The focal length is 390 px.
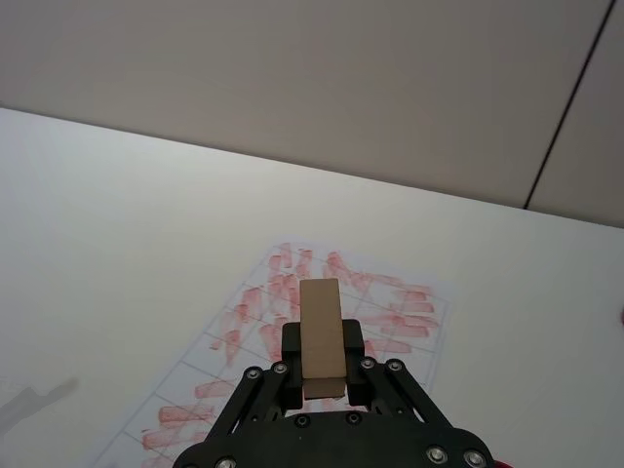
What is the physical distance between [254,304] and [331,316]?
8.44 inches

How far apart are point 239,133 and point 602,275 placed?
0.491m

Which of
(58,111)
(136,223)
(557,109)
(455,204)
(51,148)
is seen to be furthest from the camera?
(58,111)

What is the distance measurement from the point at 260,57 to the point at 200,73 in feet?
0.336

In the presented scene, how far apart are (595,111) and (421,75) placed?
0.599 feet

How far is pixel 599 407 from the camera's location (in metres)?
0.296

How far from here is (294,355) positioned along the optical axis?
162mm

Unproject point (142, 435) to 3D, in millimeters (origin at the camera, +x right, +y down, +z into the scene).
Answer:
(-122, 148, 280)

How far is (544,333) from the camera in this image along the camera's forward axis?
0.346 metres

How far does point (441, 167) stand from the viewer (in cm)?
49.7

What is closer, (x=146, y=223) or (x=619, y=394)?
(x=619, y=394)

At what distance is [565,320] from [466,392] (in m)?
0.133

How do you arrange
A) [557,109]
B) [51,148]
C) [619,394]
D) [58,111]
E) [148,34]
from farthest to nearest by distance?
[58,111]
[51,148]
[148,34]
[557,109]
[619,394]

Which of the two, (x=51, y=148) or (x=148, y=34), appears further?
(x=51, y=148)

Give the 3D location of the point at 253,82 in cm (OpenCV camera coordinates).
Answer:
(-7.5, -20.6, 51.9)

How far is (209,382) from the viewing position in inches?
12.24

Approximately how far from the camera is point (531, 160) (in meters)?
0.450

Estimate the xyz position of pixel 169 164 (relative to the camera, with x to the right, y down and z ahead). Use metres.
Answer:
(-0.207, -0.104, 0.569)

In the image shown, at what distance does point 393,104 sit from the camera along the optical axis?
0.469 metres

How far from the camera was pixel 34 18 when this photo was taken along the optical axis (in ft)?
1.907

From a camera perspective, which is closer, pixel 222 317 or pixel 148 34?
pixel 222 317

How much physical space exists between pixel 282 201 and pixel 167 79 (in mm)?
265

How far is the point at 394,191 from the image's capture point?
513 mm
